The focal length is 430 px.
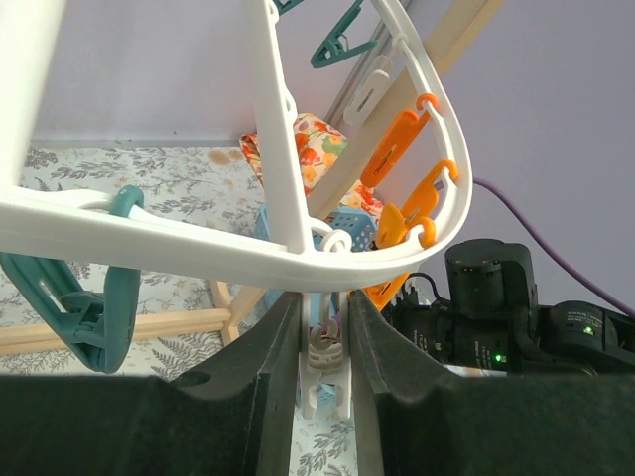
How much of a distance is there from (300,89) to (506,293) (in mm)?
652

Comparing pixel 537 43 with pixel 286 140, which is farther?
pixel 537 43

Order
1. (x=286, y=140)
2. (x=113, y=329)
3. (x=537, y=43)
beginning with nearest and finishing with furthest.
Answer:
(x=113, y=329), (x=286, y=140), (x=537, y=43)

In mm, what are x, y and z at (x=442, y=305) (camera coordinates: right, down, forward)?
(121, 66, 409)

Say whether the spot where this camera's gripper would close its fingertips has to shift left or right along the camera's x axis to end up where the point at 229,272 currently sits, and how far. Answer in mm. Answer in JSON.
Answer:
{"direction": "left", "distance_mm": 26}

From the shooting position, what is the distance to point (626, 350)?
0.318 m

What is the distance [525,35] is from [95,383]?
0.810m

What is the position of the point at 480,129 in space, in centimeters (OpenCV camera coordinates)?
(29.4, -19.6, 75.8)

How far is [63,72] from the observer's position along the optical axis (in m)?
0.596

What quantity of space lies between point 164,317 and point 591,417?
1.793 feet

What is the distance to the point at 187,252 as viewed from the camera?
10.2cm

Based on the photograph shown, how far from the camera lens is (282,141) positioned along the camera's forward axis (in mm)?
145

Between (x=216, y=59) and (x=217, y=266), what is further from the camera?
(x=216, y=59)

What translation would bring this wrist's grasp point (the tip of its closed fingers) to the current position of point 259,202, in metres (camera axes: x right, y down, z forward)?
(-0.107, -0.083, 0.623)

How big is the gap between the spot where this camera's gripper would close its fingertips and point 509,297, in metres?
0.254

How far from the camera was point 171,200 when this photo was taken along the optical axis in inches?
26.61

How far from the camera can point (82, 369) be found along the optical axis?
459 millimetres

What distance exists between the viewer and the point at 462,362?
0.378m

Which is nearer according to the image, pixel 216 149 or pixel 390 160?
pixel 390 160

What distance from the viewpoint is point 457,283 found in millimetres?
361

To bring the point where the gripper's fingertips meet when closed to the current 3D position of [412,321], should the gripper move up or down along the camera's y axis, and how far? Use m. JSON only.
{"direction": "down", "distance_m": 0.060}

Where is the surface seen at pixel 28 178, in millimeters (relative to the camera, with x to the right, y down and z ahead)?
(-391, -80, 586)

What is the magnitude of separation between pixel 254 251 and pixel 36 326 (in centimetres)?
46.2

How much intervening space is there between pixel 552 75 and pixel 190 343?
0.667 m

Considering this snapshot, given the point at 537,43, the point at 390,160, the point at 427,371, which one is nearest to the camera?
the point at 427,371

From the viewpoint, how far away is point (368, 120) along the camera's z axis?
323 mm

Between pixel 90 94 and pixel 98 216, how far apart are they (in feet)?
2.156
